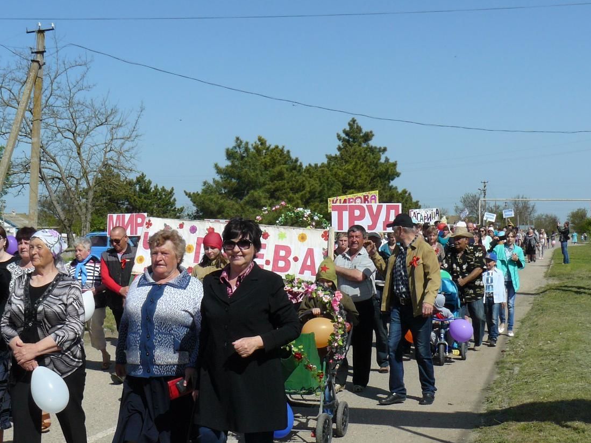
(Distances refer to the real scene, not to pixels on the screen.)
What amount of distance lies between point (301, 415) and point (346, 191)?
186ft

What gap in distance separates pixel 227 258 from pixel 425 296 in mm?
4097

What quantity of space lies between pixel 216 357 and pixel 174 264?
2.46 ft

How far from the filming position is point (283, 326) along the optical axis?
17.1ft

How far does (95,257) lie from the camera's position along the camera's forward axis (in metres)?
11.8

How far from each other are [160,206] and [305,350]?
57739 millimetres

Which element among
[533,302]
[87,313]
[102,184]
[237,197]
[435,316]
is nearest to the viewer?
[87,313]

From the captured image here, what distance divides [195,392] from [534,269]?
36.5 m

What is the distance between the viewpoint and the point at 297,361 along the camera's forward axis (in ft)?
23.5

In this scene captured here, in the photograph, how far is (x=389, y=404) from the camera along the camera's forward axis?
9.10 m

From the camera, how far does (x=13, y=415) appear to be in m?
5.58

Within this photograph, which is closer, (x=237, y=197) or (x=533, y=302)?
(x=533, y=302)

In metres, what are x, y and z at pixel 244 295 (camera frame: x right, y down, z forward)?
(-0.32, 0.46, 5.17)

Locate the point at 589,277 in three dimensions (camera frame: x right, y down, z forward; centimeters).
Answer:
(1047, 199, 3040)

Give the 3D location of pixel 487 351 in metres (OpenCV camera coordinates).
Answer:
(3.05, 2.07, 13.44)

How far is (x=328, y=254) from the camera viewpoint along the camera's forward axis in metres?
10.0

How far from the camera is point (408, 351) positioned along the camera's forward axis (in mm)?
12495

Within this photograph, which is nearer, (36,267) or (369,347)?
(36,267)

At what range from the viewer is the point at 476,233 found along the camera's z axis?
21.2 metres

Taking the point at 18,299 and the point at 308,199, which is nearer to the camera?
the point at 18,299

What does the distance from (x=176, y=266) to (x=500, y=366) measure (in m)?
7.21

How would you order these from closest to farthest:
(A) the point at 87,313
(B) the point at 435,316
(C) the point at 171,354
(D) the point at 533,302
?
(C) the point at 171,354, (A) the point at 87,313, (B) the point at 435,316, (D) the point at 533,302

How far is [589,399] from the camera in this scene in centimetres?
817
